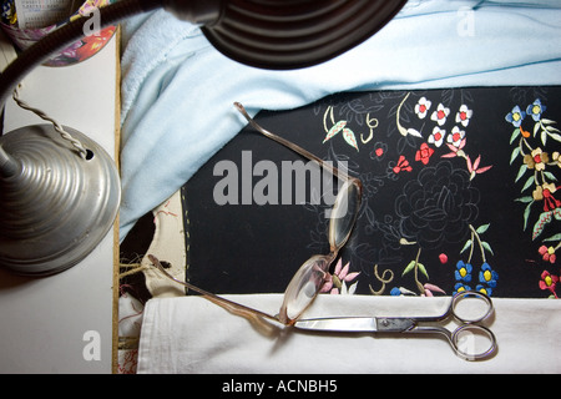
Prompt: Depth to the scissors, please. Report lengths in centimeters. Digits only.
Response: 65.6

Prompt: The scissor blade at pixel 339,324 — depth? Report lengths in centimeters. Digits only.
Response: 65.7

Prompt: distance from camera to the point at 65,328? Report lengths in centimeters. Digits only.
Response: 63.8

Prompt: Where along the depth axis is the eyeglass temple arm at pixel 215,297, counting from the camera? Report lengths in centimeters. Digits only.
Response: 66.2

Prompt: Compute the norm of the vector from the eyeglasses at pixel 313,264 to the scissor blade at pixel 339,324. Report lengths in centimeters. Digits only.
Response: 5.4

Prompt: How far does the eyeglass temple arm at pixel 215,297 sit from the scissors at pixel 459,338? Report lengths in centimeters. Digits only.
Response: 20.6

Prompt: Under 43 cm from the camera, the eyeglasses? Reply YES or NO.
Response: NO.

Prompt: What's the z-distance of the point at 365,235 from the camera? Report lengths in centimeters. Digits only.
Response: 69.6

